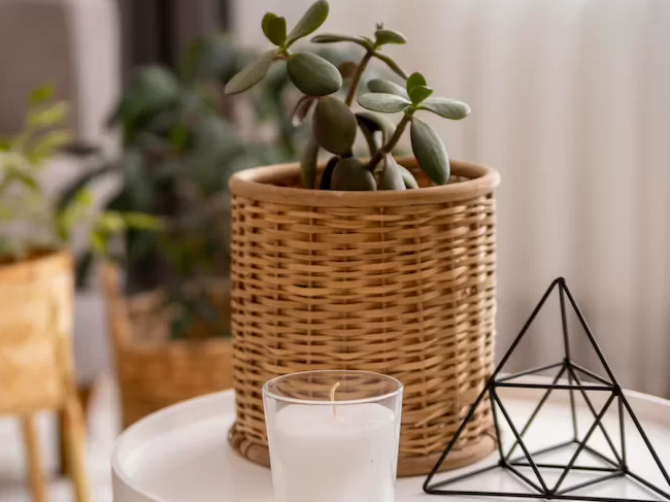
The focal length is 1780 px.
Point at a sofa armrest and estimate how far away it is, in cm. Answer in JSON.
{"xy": [17, 48], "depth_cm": 252.3}
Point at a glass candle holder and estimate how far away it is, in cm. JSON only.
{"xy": [334, 449], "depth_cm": 102.1}
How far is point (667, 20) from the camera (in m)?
2.59
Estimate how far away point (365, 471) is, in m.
1.02
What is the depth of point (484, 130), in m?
2.81
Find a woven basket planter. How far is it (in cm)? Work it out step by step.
Position in the image: (368, 300)
Edge pixels: (232, 220), (489, 368)
Size in the image = sqrt((489 - 232)^2 + (368 - 220)^2) = 297 px
Actual size: about 18.7 cm
Depth = focal length * actual size / size in the image = 1780 * 18.7 / 297 = 112.1 cm
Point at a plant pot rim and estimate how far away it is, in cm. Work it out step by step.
Position in the image: (331, 198)
Edge pixels: (230, 188), (498, 186)
Size in the image = sqrt((498 - 230)^2 + (188 - 186)^2) = 268 px
Actual size: about 16.9 cm
Depth = focal length * actual size / size in the image = 1780 * 16.9 / 268 = 112.2 cm
